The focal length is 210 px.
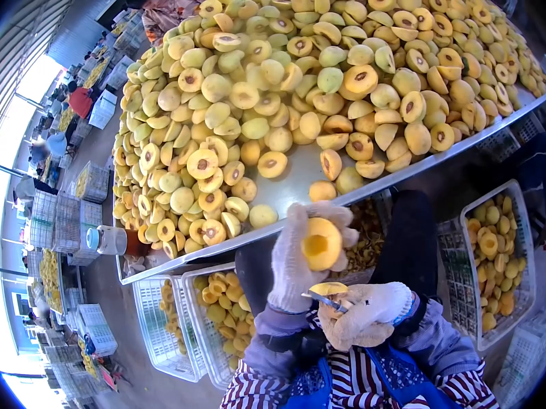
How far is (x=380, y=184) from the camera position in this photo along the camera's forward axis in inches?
15.11

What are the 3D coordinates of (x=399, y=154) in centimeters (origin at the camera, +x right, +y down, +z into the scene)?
(26.6, -10.3, 37.6)

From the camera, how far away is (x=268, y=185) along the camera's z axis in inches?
21.97

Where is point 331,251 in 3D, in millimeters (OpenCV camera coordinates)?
(71, 57, 245)

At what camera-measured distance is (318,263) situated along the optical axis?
253 mm

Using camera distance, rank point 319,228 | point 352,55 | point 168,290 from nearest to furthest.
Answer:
point 319,228 → point 352,55 → point 168,290

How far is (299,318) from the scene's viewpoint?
0.860 feet

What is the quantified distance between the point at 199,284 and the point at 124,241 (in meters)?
0.342

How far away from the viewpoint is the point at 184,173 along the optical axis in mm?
530

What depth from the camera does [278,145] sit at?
502mm

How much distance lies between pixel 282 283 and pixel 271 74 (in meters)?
0.412

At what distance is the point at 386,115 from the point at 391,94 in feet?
0.169

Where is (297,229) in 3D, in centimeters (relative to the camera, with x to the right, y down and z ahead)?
(2.8, 3.0, 24.4)

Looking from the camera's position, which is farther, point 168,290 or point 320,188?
point 168,290

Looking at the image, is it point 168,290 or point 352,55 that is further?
point 168,290

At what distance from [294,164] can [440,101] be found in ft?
1.328

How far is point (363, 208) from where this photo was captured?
2.477 feet

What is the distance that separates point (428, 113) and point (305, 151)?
0.330 meters

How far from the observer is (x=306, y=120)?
0.449 m

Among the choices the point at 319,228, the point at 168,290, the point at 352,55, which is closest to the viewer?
the point at 319,228

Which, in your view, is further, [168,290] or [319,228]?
[168,290]

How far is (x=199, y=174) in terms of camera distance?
468mm

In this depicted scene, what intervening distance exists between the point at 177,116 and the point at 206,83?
0.417ft
